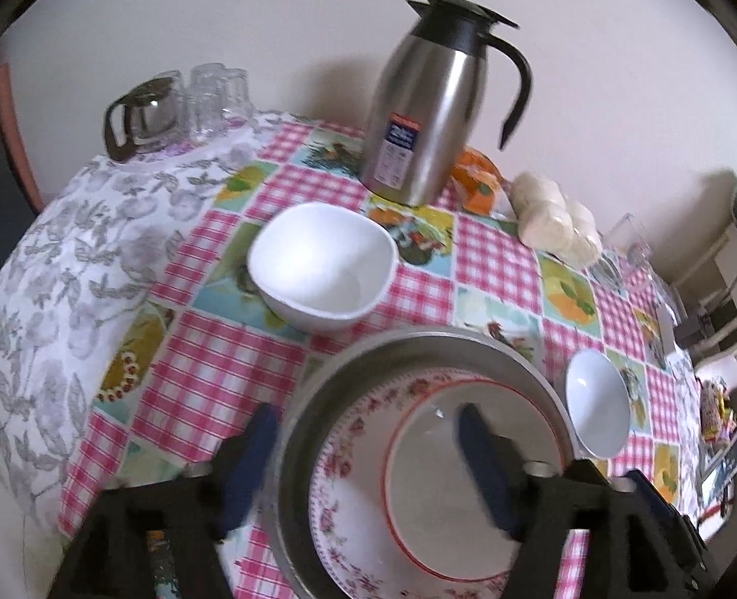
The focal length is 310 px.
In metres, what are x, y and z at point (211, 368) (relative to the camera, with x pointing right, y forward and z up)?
(-0.130, 0.230, -0.055)

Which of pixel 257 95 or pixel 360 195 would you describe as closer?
pixel 360 195

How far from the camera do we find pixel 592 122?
0.380 meters

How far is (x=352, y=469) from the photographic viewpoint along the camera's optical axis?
0.590 ft

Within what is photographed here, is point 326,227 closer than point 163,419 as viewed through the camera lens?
No

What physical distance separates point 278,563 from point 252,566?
0.201 feet

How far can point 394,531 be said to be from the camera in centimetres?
11.4

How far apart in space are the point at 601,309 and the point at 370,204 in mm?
371

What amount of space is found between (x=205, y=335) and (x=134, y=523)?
0.704ft

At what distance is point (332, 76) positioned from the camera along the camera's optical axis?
1.440 ft

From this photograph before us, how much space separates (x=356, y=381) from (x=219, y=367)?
4.76 inches

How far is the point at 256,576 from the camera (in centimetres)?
14.5

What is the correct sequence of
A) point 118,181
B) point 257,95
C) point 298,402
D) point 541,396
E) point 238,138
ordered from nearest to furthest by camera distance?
point 298,402 → point 541,396 → point 118,181 → point 238,138 → point 257,95

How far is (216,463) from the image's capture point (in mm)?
70

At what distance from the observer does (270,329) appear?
10.28 inches

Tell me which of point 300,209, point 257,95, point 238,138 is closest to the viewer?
point 300,209

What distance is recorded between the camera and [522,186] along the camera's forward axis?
412mm

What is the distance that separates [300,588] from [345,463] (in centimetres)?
8.8

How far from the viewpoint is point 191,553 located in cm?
4.0

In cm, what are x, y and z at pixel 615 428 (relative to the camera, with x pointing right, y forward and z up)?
(26.3, 23.0, -12.8)

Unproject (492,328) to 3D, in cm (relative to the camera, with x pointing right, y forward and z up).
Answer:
(13.1, 31.2, -2.9)

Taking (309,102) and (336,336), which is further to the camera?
(309,102)

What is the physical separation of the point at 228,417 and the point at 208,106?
41.6cm
